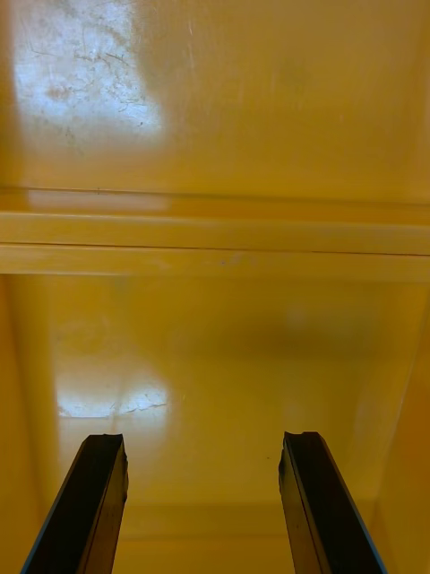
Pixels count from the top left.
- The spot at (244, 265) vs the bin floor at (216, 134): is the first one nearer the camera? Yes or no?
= Yes.
